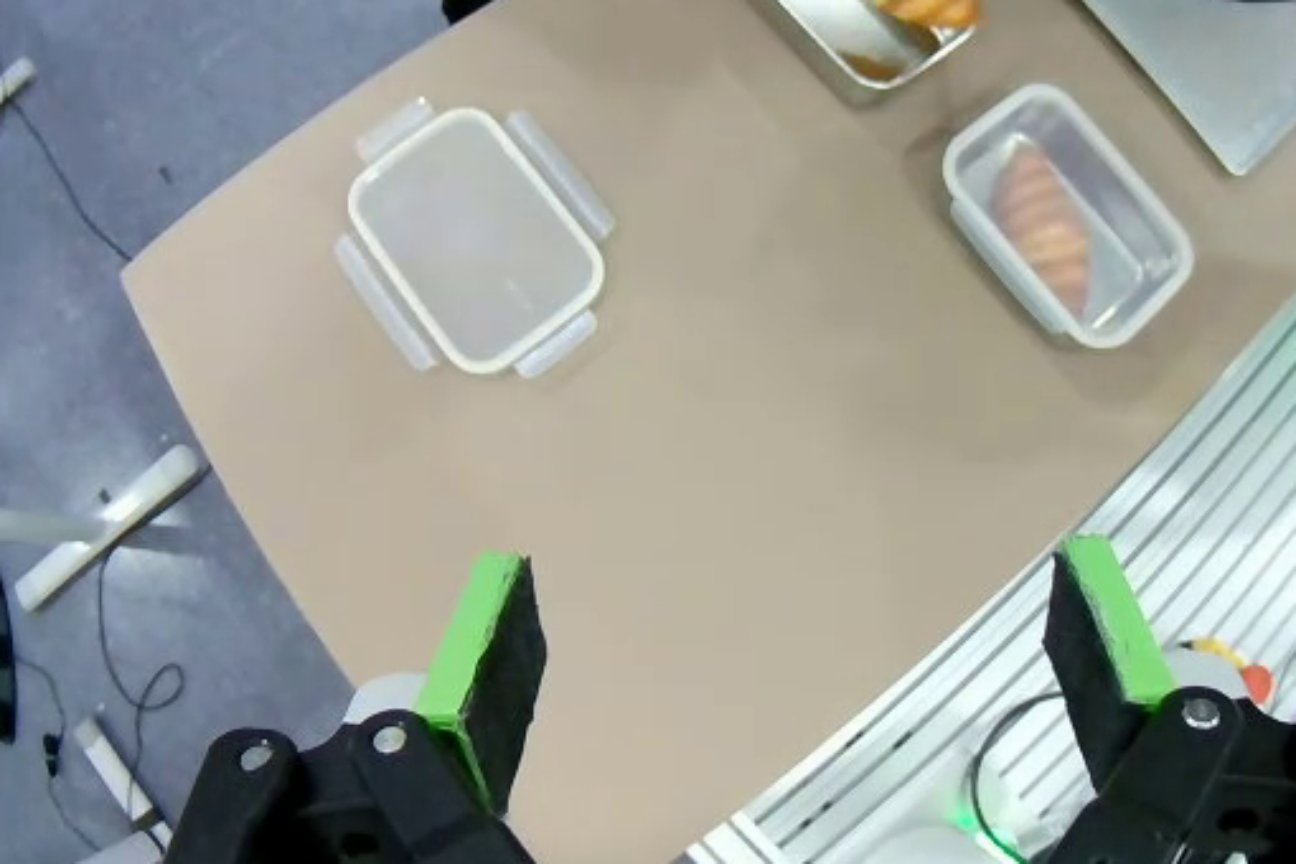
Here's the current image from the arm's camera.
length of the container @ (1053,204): 20cm
